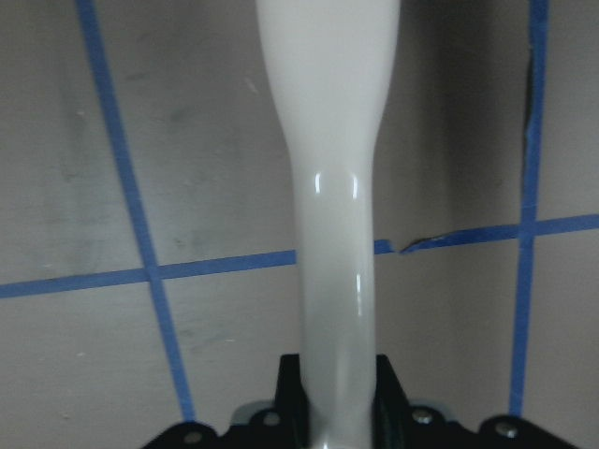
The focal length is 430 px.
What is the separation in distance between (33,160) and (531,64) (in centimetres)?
28.6

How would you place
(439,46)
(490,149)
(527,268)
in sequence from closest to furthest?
(439,46), (490,149), (527,268)

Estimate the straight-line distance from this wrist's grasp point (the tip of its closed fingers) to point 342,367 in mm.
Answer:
41

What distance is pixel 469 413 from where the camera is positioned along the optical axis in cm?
32.0

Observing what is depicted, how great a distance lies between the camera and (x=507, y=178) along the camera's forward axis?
0.256m

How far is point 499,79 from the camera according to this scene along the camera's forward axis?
23.5 centimetres

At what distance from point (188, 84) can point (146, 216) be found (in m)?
0.084

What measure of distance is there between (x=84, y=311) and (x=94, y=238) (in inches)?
2.16

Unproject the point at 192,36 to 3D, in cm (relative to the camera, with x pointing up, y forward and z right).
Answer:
(10.1, 23.2, -5.8)

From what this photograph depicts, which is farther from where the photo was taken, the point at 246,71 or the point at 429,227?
the point at 429,227

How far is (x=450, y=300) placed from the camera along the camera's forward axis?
28.7 cm

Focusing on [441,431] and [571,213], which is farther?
[571,213]

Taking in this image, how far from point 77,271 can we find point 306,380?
212 millimetres

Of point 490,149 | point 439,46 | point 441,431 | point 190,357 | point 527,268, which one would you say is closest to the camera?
point 441,431

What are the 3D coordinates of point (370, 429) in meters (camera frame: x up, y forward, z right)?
(-0.060, 0.129, 0.021)

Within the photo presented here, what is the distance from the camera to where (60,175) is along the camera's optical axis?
0.258 meters

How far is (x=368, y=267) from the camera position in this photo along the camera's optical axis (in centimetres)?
12.3

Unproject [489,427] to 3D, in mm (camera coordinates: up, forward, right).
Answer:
(-50, 107, 47)

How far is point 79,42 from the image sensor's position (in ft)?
0.763

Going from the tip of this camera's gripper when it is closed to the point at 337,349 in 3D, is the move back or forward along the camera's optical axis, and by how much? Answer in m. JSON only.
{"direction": "back", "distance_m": 0.038}

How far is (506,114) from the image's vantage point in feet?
0.794

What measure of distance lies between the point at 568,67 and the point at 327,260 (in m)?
0.200

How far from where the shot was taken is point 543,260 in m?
0.276

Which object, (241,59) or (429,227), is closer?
(241,59)

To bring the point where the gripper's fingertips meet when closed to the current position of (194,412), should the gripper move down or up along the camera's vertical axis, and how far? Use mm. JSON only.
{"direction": "down", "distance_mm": 80}

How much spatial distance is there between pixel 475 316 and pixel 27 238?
0.966ft

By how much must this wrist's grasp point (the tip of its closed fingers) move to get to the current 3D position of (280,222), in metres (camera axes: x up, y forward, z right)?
(0.060, 0.108, -0.025)
